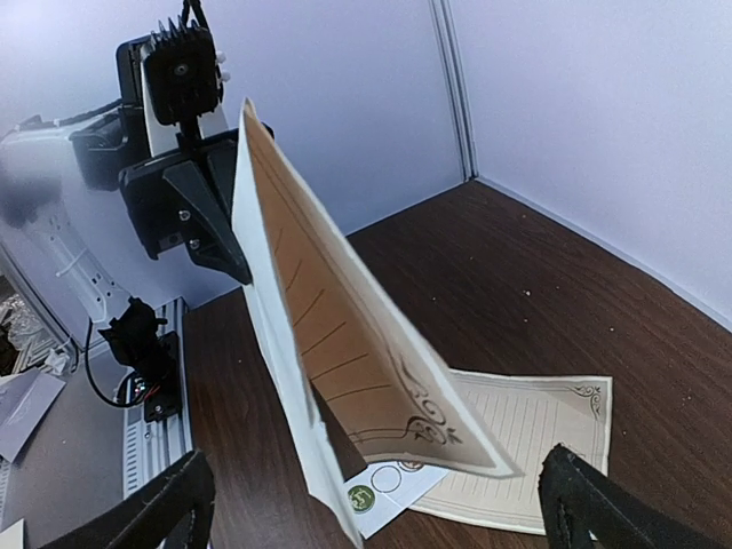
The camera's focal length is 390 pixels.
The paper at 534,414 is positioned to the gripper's right.
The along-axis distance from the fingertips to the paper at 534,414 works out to 9.1 inches.
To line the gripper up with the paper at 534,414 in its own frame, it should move 7.1 inches to the right and 8.5 inches down.
